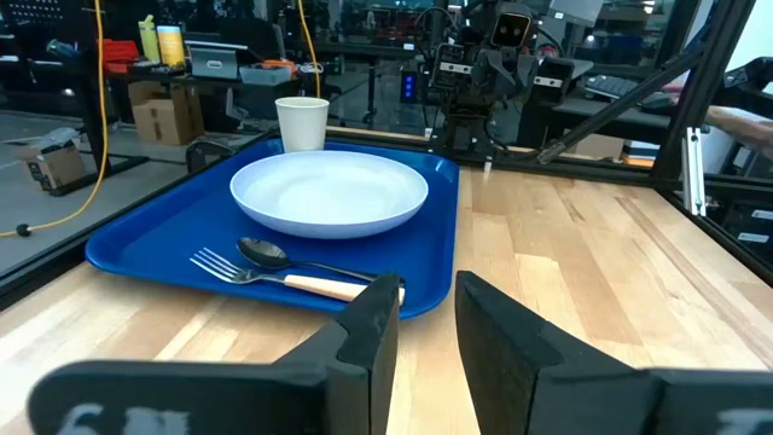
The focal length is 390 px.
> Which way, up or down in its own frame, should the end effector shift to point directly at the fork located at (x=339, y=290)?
You'd move down.
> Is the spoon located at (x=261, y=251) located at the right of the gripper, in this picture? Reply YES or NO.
NO
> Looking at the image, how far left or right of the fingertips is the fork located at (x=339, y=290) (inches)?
2.2 inches left, approximately.
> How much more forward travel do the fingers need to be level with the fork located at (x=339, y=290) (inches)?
About 8.1 inches, forward only.
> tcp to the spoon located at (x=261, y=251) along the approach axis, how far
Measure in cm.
25.0 centimeters.
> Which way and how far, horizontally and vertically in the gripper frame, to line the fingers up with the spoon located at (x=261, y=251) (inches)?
Go 5.4 inches left and 4.0 inches down.
